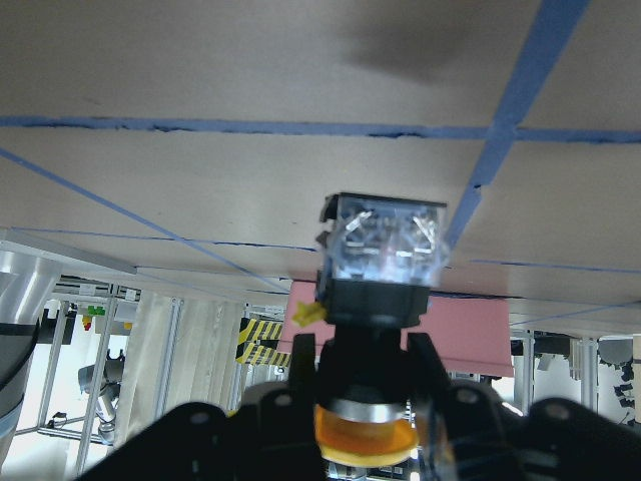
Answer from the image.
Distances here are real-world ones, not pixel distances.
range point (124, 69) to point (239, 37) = 5 cm
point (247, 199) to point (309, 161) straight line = 8 cm
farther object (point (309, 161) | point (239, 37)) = point (309, 161)
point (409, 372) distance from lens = 15 cm
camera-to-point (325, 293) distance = 15 cm
